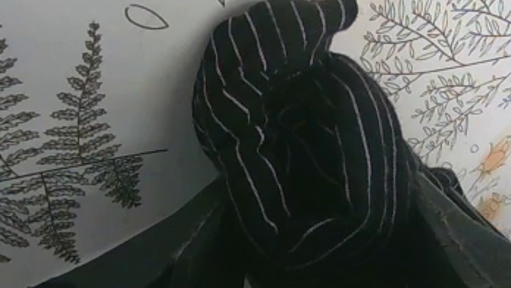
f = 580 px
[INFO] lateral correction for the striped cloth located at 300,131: 0.2 inches left.
